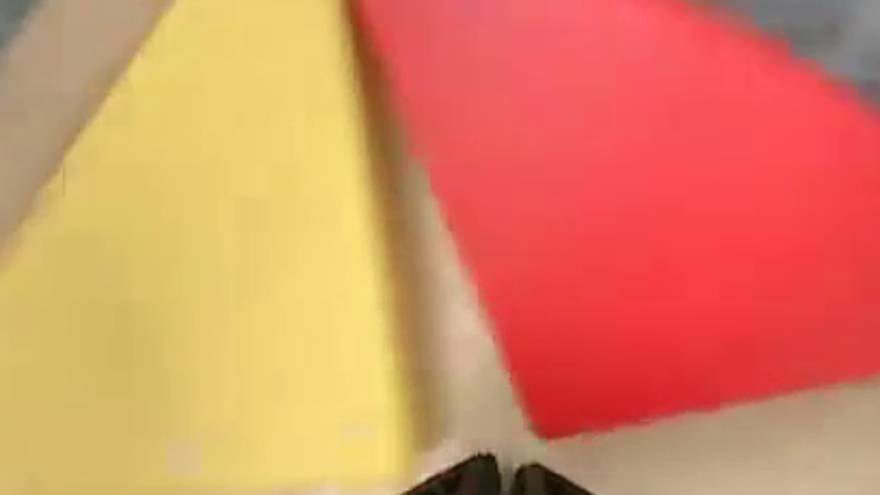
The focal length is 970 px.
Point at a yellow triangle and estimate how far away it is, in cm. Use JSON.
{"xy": [180, 333], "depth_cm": 10.5}
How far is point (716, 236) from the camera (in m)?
0.097
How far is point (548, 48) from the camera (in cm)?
9.1
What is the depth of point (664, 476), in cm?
11.8
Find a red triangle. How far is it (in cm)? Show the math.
Location: (688, 221)
Edge pixels: (538, 430), (757, 35)
Apparent span = √((757 − 538)² + (430 − 35)²) = 452 px
True span ≈ 4.7 cm
Depth = focal length × true span ÷ apparent span = 970 × 4.7 ÷ 452 = 10.1 cm
